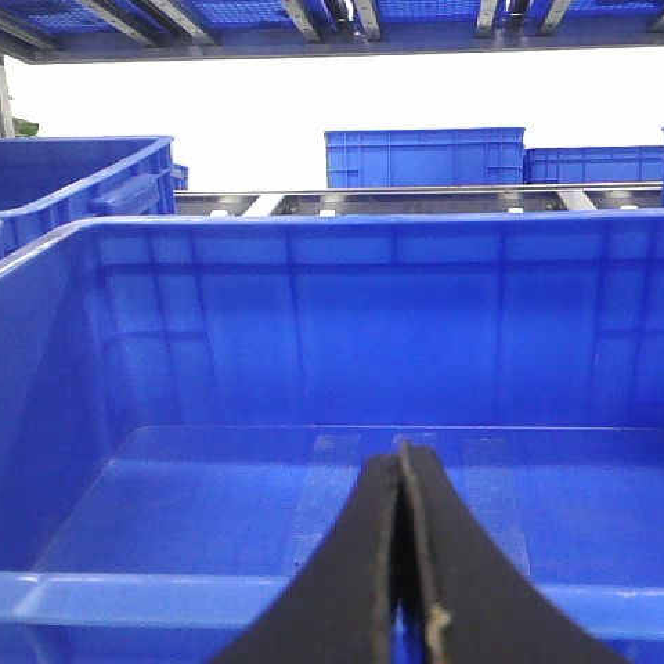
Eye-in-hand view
To be level with the blue box at 174,388, the gripper must still advance 13.3 in.
To reach the blue box at 174,388, the hand has to go left.
